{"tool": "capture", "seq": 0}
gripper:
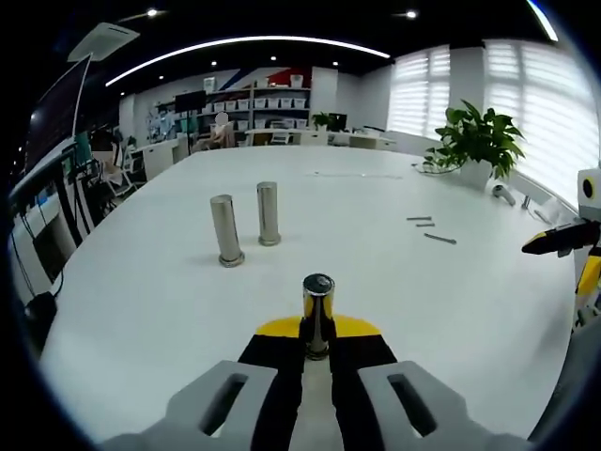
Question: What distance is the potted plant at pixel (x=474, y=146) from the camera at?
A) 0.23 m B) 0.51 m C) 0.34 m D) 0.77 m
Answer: B) 0.51 m

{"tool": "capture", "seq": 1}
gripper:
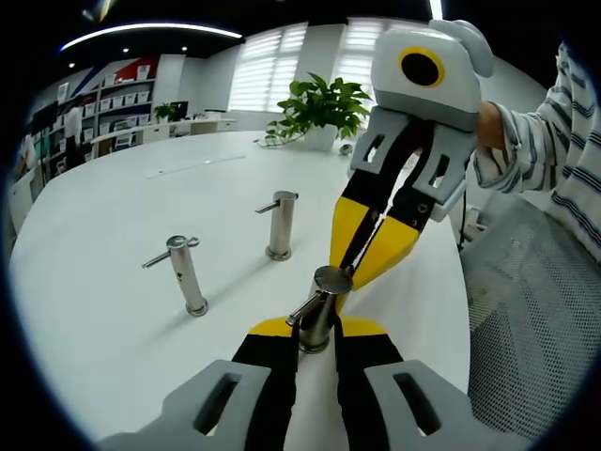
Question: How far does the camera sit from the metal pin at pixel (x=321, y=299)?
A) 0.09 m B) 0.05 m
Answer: A) 0.09 m

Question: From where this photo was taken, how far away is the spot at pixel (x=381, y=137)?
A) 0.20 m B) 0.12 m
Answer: B) 0.12 m

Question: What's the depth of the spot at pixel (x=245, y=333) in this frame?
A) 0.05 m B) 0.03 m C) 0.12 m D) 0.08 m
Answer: C) 0.12 m

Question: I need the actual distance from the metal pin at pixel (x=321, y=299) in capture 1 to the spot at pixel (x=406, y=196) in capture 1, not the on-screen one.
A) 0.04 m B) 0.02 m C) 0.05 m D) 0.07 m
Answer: D) 0.07 m

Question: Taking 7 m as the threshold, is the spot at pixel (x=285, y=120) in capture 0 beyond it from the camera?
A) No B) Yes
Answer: A) No

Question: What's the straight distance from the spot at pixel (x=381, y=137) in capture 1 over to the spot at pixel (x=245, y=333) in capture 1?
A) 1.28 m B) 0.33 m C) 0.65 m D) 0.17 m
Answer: D) 0.17 m

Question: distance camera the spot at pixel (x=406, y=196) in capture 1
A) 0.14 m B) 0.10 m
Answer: B) 0.10 m

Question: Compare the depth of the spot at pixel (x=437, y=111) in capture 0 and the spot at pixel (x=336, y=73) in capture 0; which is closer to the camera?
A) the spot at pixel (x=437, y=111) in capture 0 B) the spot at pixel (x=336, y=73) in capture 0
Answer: A) the spot at pixel (x=437, y=111) in capture 0

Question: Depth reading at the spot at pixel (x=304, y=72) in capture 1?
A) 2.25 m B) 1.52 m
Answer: A) 2.25 m

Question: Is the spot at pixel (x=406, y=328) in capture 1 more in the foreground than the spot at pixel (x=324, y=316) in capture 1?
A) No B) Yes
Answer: A) No

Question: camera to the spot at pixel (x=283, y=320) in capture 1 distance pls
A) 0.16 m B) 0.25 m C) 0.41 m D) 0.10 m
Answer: D) 0.10 m

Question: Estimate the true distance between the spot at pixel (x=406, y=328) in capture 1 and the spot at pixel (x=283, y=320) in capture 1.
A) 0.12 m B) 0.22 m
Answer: A) 0.12 m

